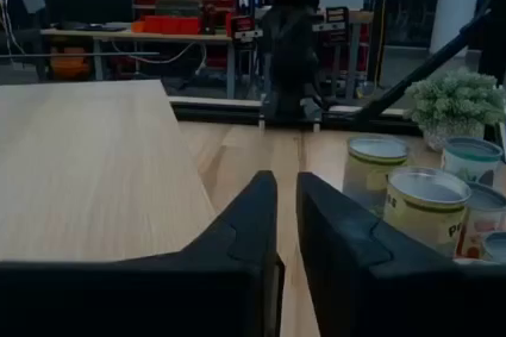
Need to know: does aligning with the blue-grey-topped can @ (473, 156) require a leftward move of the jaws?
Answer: No
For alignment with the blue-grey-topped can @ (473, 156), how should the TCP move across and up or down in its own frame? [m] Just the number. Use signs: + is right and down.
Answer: 0.24, 0.13
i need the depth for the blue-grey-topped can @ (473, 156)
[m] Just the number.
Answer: 0.45
